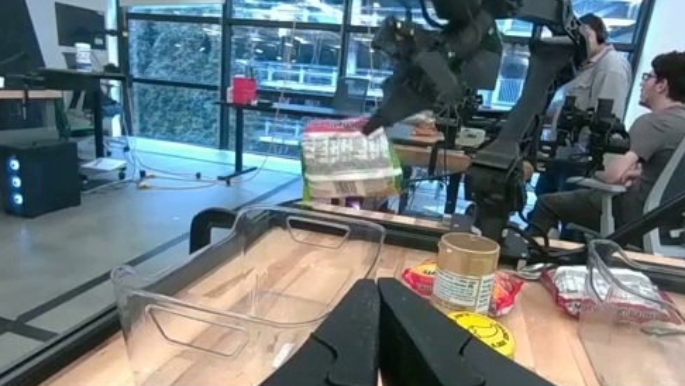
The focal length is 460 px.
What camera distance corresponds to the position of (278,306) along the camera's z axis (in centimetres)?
53.0

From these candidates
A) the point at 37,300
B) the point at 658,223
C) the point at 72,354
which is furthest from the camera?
the point at 37,300

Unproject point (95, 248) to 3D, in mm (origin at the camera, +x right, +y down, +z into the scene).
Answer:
(-1547, 349, 2812)

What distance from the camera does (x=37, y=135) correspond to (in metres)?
3.46

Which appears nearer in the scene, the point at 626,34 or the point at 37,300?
the point at 37,300

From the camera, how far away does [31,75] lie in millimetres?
3518

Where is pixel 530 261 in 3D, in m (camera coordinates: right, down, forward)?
(0.301, 0.110, 0.727)

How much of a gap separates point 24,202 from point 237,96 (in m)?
2.08

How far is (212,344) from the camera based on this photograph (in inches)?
12.58

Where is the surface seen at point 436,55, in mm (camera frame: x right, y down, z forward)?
(101, -148, 505)

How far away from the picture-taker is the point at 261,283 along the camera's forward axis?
0.58 metres

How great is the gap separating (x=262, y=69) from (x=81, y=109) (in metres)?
1.88

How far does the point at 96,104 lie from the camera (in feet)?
14.77

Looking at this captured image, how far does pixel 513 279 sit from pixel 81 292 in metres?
2.28

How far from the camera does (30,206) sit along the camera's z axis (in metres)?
3.22

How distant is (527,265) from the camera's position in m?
0.72

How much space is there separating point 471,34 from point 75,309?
218.6 cm

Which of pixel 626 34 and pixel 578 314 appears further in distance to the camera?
pixel 626 34

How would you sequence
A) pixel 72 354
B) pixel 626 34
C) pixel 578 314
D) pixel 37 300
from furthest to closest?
1. pixel 626 34
2. pixel 37 300
3. pixel 578 314
4. pixel 72 354

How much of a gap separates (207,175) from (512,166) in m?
4.40

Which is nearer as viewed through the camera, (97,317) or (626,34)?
(97,317)

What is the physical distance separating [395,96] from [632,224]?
0.43 metres

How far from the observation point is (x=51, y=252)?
268.2 cm
